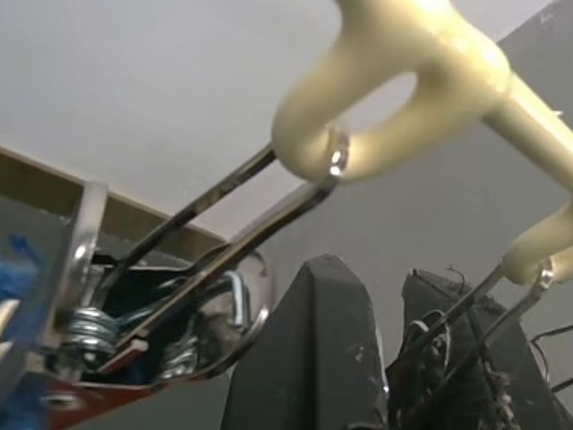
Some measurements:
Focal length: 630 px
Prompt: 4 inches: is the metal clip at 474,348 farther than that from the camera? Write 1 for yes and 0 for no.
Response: 0

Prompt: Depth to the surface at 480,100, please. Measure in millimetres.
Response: Around 78 millimetres.

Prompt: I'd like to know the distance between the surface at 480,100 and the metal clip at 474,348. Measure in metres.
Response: Approximately 0.031 metres.

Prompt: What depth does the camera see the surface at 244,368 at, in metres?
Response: It's 0.080 metres away.

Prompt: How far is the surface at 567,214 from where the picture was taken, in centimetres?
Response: I'd estimate 9.1 centimetres.

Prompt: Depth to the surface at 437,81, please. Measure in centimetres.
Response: 7.6 centimetres from the camera.

